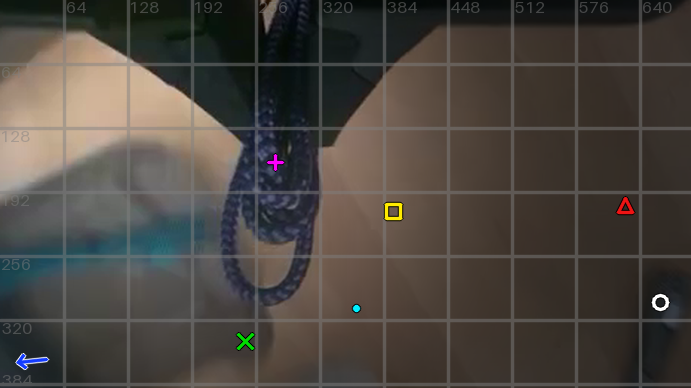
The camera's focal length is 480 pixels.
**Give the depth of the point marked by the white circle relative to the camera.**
0.335 m

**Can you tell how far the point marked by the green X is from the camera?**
0.355 m

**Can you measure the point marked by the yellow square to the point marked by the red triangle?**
0.161 m

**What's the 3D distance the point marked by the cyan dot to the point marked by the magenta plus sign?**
0.268 m

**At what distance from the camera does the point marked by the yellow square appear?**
0.337 m

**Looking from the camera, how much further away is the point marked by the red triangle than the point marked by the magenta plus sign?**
0.235 m

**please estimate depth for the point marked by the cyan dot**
0.348 m

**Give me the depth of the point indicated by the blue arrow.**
0.319 m

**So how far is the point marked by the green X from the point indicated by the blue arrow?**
0.150 m

